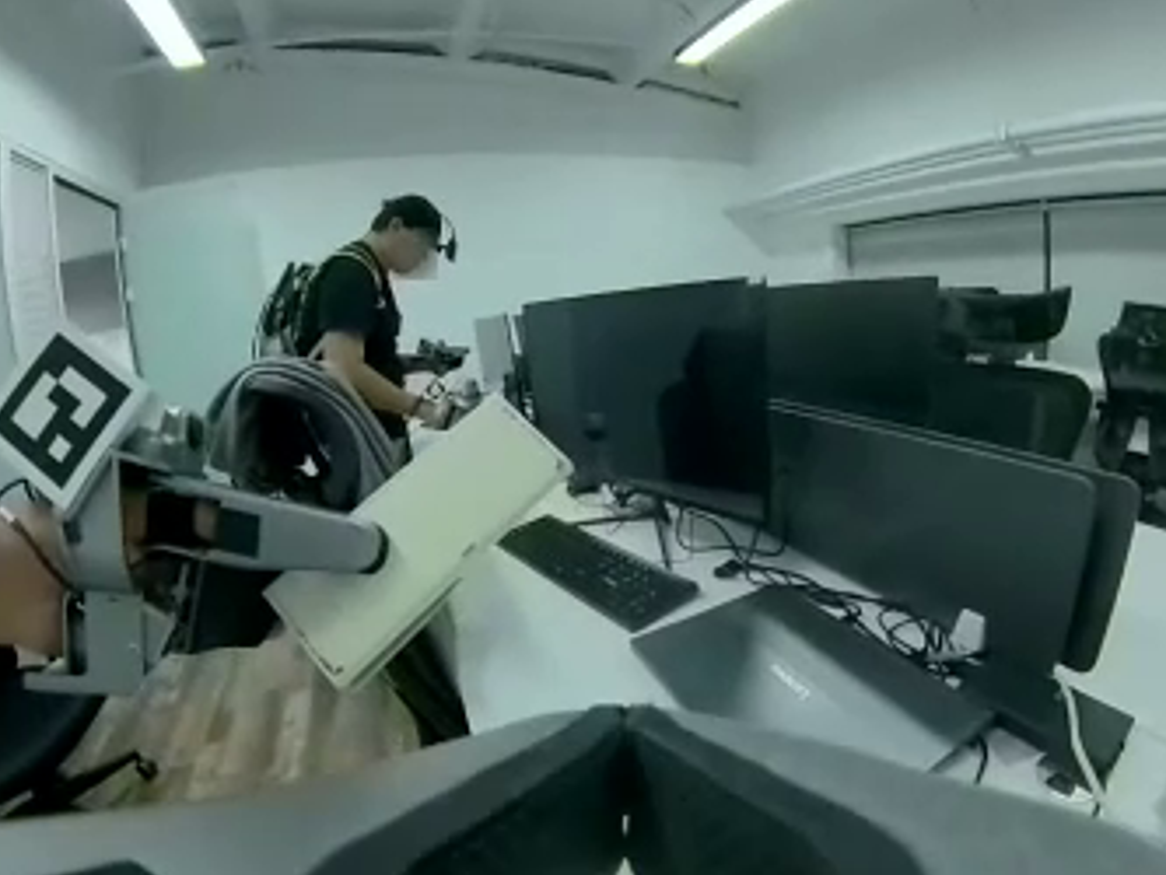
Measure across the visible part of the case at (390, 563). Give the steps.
Actual size ≈ 16.3 cm
Opposite edges: (302, 650), (530, 427)
Size in pixels = √((530 − 302)² + (650 − 427)²) = 319 px
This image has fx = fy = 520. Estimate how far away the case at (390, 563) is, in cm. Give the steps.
Depth = focal length × actual size ÷ size in pixels = 520 × 16.3 ÷ 319 = 26.6 cm
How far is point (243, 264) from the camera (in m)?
3.34
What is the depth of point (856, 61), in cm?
338.3
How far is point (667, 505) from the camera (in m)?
1.15
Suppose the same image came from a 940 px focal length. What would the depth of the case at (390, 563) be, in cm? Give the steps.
Depth = focal length × actual size ÷ size in pixels = 940 × 16.3 ÷ 319 = 48.0 cm
